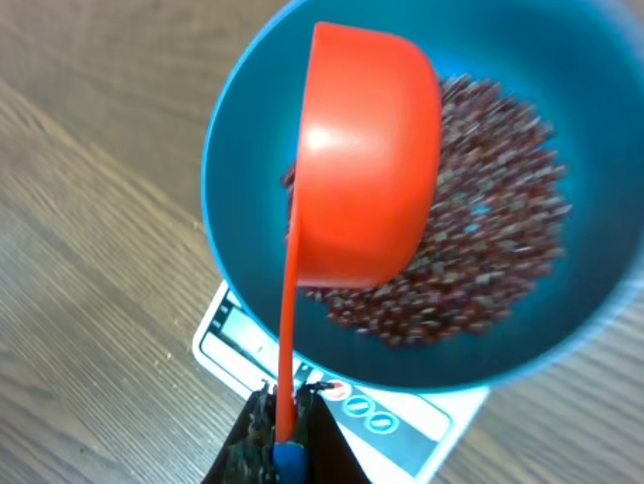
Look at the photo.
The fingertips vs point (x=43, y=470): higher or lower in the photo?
higher
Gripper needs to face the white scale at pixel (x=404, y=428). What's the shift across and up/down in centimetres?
right by 5.4 / down by 11.1
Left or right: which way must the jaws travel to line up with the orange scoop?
right
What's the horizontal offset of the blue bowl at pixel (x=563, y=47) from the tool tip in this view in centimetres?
right by 10.2
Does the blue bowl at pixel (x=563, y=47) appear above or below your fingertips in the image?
above
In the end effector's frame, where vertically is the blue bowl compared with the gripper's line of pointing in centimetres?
up by 6.9
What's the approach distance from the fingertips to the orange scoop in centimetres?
1.3
